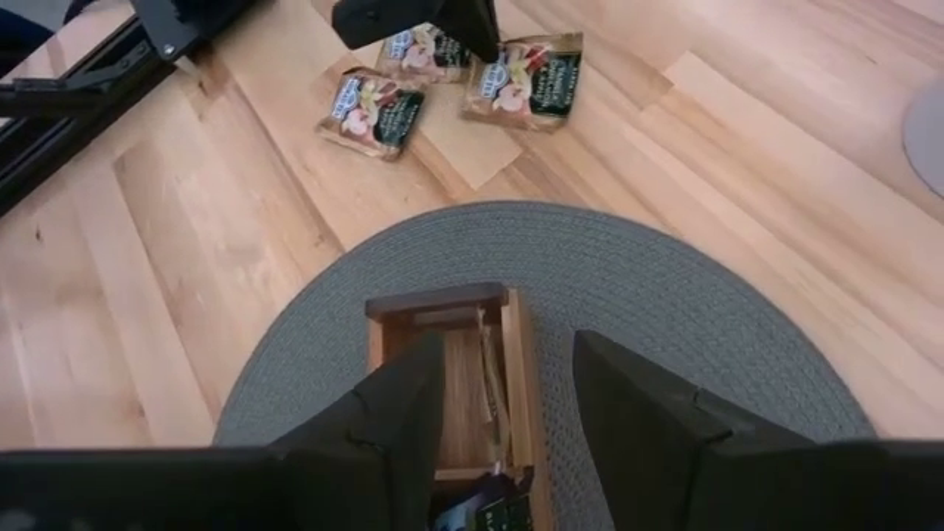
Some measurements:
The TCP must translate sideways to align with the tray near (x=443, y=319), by two centimetres left.
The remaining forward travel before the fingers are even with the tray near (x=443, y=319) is twelve centimetres.
